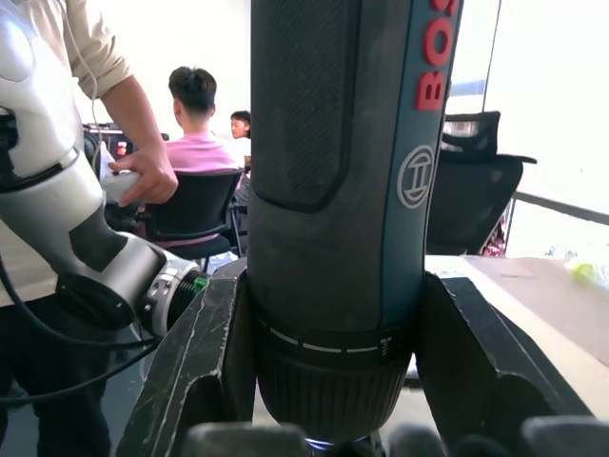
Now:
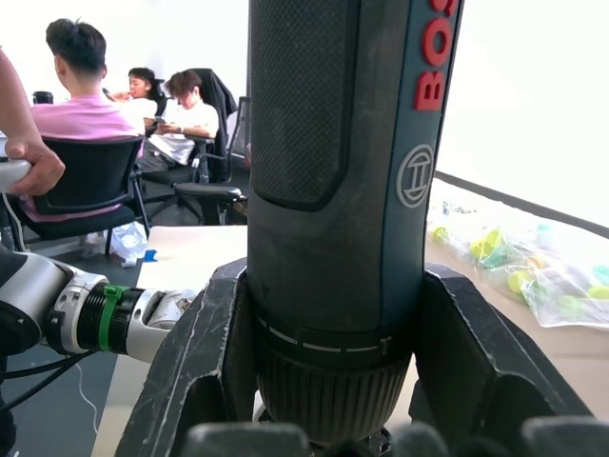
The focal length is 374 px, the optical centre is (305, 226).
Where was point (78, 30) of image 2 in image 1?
[194, 76]
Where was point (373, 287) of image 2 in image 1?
on the gripper
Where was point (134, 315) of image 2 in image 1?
hidden
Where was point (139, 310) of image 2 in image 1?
hidden
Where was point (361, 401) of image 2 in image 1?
on the gripper
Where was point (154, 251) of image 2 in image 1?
hidden
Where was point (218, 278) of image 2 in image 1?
on the gripper
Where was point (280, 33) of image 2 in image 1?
on the gripper
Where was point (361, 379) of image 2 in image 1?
on the gripper
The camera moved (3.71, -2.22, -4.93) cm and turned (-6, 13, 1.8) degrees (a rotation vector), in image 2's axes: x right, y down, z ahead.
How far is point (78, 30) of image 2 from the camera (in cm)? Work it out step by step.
Match in image 1: (194, 76)
Lens distortion: small
Corrected for the turn = (194, 76) rotated by (6, -13, -1.8) degrees = (78, 15)
Parallax in y = 15 - 30 = -15 px
Pixels from centre = 15 - 226 = -211 px
Depth = (focal length * move down - pixels from centre * move ahead) / parallax = (374 * (-2.22) - (-211) * (-4.93)) / (-15) = (-830.28 - 1040.23) / (-15) = -1870.51 / (-15) = 124.7 cm
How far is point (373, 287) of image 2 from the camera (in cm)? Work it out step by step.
Match in image 1: it moves with the camera, so can't triangulate
Depth ≈ 6.7 cm
